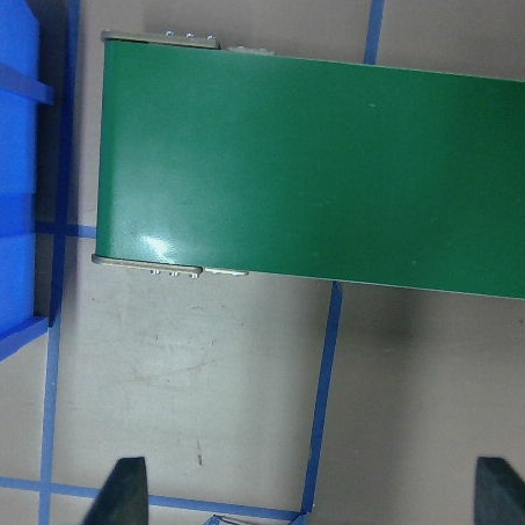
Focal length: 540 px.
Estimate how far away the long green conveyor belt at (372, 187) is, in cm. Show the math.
Actual size ≈ 14.8 cm
Edge pixels: (363, 281), (384, 68)
Size in the image = √((384 − 363)² + (281 − 68)²) = 214 px
Distance = focal length × actual size ÷ size in the image = 540 × 14.8 ÷ 214 = 37.3 cm
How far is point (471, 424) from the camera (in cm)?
47.8
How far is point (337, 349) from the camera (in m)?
0.468
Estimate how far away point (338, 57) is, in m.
0.432
